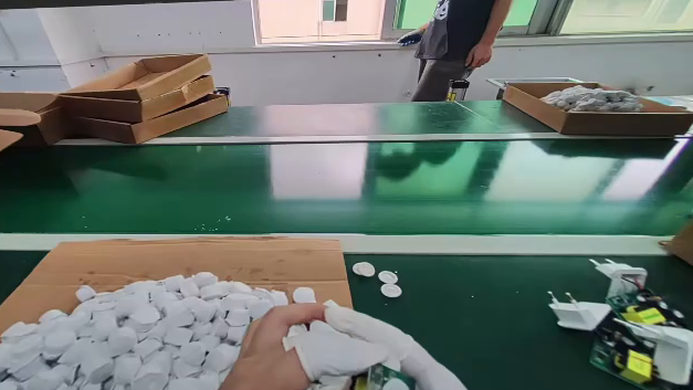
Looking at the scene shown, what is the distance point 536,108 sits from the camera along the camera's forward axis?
103.9 cm

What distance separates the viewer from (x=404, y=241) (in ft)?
1.603

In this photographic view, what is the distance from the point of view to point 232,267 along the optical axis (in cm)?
42.2

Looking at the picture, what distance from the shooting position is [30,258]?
16.65 inches

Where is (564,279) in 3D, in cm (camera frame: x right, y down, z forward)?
(23.8, 12.2, 46.5)

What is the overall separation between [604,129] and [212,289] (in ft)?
6.459

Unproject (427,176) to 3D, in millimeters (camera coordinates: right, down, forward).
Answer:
(628, -210, 2978)

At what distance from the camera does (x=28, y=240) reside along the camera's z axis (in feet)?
1.429

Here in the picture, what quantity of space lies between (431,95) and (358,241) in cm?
154.8

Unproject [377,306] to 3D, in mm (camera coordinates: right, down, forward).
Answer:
(29, 158, 411)

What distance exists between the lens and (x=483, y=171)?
351.7cm

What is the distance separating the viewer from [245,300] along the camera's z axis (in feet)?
1.100

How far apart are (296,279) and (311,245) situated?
62mm

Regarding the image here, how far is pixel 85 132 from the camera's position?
85.6 cm

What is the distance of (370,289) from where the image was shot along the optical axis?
42.5 centimetres
